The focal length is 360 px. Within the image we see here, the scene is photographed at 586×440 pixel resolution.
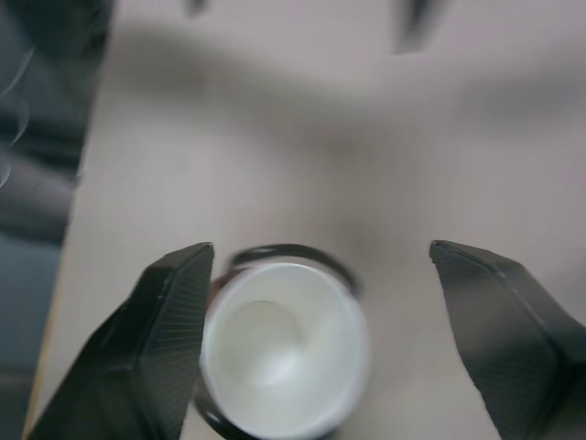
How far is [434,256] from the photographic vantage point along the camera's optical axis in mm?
100

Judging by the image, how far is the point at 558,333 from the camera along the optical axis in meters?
0.06

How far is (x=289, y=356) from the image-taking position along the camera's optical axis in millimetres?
262

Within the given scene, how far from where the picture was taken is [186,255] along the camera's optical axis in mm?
87

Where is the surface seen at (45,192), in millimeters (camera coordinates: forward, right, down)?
(483, -328, -37)

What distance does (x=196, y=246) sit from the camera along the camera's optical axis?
10.3cm

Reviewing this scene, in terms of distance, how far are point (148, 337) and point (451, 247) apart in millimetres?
74

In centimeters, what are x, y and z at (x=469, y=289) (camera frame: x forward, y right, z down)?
(8.2, 4.1, 1.6)

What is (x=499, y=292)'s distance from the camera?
0.07m

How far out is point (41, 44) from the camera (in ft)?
3.05

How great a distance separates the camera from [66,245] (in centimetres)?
26.9

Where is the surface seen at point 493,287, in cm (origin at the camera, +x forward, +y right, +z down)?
(7.3, 4.2, 1.4)

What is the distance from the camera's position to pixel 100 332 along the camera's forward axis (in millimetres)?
62

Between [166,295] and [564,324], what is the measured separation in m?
0.07
